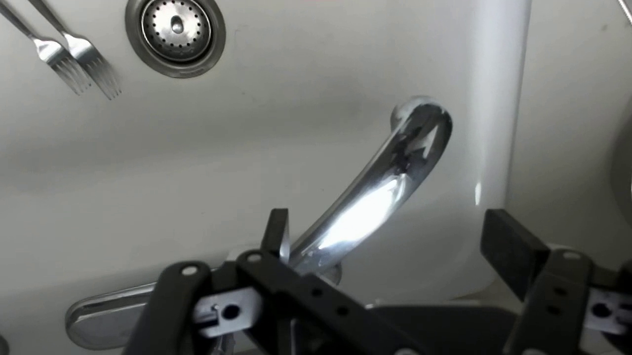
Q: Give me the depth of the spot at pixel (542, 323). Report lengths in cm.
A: about 7.9 cm
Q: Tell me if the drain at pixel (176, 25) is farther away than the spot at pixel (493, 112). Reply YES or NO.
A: YES
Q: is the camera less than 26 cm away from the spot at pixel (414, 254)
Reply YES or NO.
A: NO
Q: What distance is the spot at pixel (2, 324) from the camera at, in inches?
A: about 12.7 in
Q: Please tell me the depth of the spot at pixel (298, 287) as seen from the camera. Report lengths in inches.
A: about 3.7 in
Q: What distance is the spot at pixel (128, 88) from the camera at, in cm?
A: about 44.7 cm
